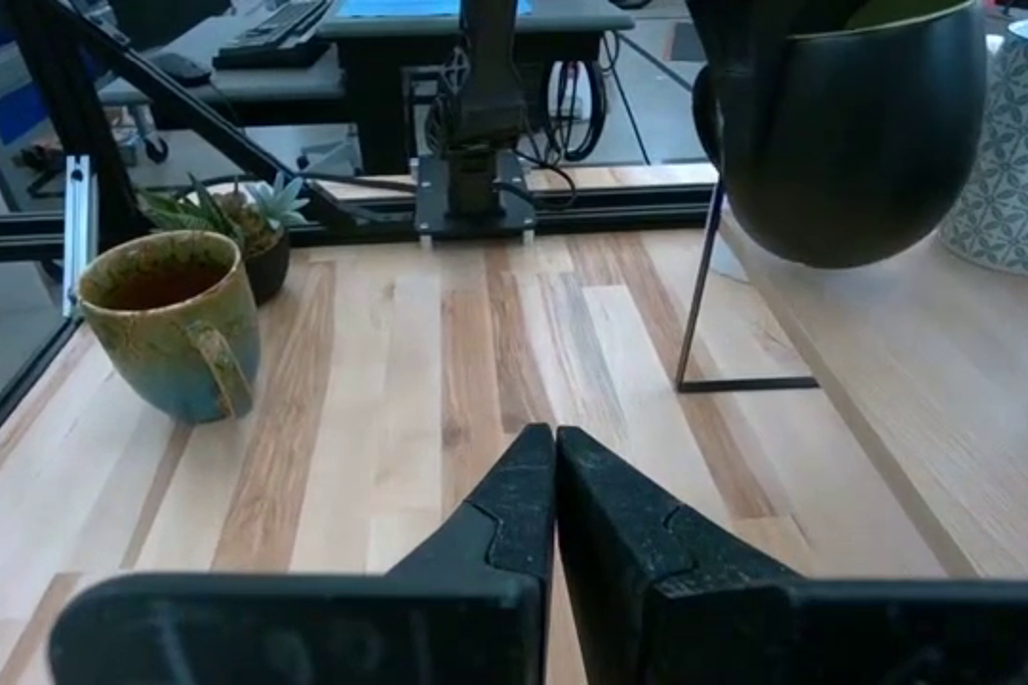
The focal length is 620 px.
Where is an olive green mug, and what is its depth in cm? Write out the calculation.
Location: (157, 269)
Edges: (154, 234), (187, 421)
Size in the image = √((187 − 154)² + (421 − 234)²) = 190 px
Physical size ≈ 14.2 cm
Distance = focal length × physical size / size in the image = 620 × 14.2 / 190 = 46.3 cm
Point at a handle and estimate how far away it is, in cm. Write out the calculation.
Location: (208, 339)
Edges: (202, 323), (243, 413)
Size in the image = √((243 − 202)² + (413 − 323)²) = 99 px
Physical size ≈ 6.4 cm
Distance = focal length × physical size / size in the image = 620 × 6.4 / 99 = 40.1 cm
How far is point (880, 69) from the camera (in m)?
0.232
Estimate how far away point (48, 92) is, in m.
0.576
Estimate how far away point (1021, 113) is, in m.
0.285
